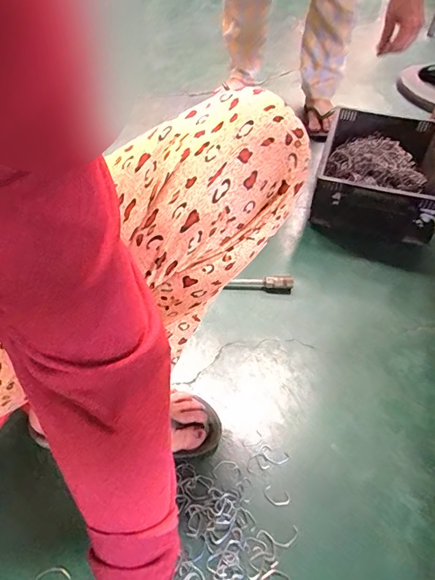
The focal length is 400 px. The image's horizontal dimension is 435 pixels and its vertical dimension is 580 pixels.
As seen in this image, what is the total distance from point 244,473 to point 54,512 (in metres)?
0.229

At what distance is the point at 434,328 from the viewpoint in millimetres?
697

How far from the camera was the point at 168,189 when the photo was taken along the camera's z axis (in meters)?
0.317

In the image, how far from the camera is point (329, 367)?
24.46 inches

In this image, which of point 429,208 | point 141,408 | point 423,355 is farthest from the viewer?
point 429,208

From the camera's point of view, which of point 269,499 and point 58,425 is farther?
point 269,499

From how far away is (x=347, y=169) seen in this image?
2.907 ft

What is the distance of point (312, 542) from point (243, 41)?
46.71 inches

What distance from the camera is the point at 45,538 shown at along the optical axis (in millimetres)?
446

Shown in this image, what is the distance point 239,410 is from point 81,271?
42.0 centimetres

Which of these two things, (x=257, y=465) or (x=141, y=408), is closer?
(x=141, y=408)

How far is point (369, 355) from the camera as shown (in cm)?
64.4

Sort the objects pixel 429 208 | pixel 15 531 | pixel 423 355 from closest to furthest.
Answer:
pixel 15 531
pixel 423 355
pixel 429 208

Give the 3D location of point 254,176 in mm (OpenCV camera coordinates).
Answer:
(29, -90, 317)

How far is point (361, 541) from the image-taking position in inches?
18.48

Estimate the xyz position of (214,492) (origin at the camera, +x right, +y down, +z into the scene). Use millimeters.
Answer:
(-3, 245, 484)

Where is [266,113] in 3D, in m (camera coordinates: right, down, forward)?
(0.039, -0.140, 0.317)

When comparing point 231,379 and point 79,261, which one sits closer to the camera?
point 79,261

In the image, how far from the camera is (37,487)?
477 millimetres

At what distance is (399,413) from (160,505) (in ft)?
1.375

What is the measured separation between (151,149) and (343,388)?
1.467 feet

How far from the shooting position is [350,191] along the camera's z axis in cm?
79.7

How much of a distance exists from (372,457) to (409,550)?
107 mm
